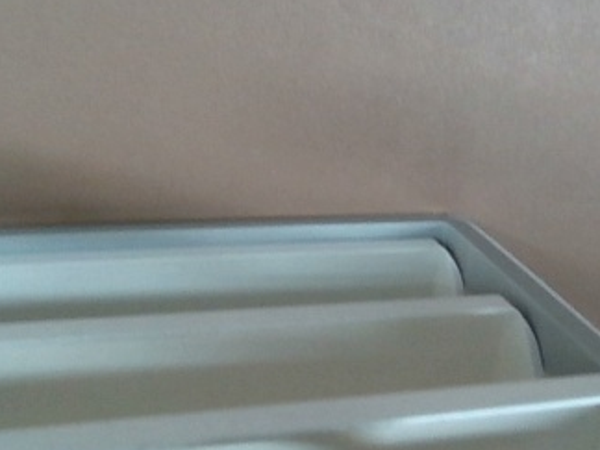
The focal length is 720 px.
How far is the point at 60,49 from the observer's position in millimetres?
279

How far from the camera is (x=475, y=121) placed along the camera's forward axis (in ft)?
1.059

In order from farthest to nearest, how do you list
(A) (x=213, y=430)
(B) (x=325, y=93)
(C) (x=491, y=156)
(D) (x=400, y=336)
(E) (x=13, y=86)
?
(C) (x=491, y=156) → (B) (x=325, y=93) → (E) (x=13, y=86) → (D) (x=400, y=336) → (A) (x=213, y=430)

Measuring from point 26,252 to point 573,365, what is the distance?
0.212 meters

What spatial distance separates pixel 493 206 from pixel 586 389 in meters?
0.158

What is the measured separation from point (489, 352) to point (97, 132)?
0.573 feet

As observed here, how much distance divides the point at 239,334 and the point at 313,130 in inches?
4.23

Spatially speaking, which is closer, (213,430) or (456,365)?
(213,430)

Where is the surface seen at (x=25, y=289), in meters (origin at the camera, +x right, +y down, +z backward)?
(-0.107, 0.026, -0.286)

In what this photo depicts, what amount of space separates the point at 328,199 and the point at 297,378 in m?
0.101

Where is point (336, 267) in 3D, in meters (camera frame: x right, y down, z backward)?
(0.016, 0.019, -0.312)

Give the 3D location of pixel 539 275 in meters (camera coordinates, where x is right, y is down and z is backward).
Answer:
(0.123, 0.026, -0.359)

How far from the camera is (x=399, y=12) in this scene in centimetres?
29.9

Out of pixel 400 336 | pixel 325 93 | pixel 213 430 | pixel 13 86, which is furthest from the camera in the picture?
pixel 325 93

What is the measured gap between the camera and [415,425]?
0.181 m

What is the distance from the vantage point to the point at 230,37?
0.952 feet

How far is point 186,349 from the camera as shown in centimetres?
23.6

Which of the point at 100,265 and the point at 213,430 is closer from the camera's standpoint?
the point at 213,430

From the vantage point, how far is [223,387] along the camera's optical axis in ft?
0.789

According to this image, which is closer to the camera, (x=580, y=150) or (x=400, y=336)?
(x=400, y=336)

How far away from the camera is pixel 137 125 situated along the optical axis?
0.295m

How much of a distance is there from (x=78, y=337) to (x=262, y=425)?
0.082 metres

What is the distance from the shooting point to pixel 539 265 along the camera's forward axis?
357mm
